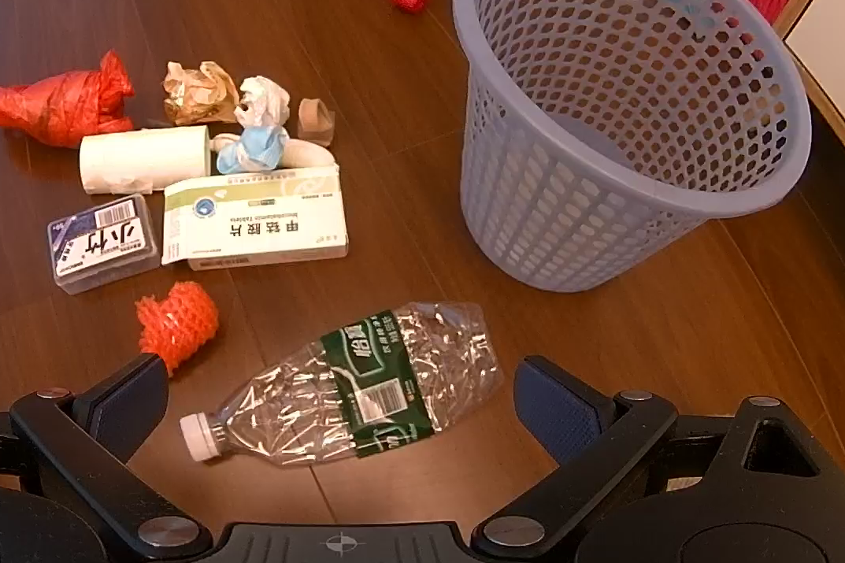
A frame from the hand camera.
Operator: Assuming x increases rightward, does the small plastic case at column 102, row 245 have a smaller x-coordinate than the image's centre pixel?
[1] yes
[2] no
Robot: [1]
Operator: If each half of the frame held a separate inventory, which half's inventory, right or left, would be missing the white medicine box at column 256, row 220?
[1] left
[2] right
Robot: [2]
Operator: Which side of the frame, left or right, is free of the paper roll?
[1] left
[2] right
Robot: [2]
